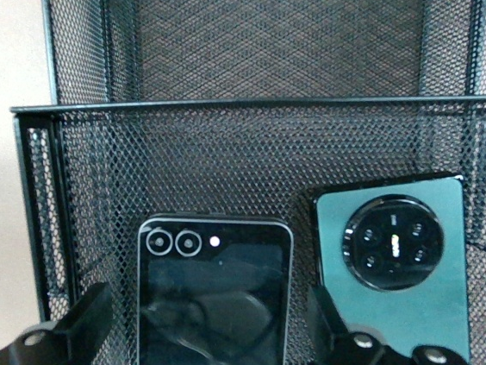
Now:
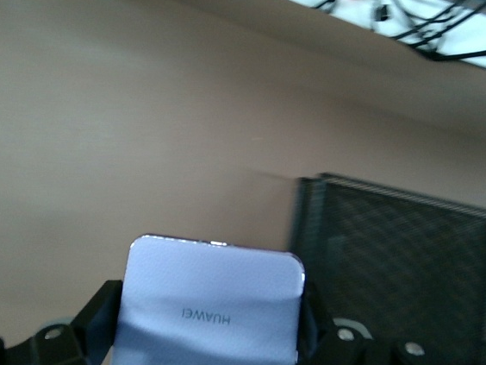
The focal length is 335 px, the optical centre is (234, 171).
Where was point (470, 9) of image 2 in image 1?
out of view
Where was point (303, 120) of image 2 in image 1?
out of view
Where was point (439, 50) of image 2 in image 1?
out of view
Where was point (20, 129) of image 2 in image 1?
out of view
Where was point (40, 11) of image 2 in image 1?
out of view
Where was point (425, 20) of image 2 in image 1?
out of view
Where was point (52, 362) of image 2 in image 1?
on the gripper
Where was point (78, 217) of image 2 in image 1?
out of view
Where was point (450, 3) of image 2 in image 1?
out of view
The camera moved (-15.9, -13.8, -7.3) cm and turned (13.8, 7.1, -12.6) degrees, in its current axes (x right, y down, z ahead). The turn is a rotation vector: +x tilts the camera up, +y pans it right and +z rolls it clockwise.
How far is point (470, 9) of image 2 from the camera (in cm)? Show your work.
In image 1: out of view, so can't triangulate
Depth by eye ~ 40.4 cm
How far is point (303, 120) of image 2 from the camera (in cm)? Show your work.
In image 1: out of view, so can't triangulate
Depth by eye ~ 37.0 cm
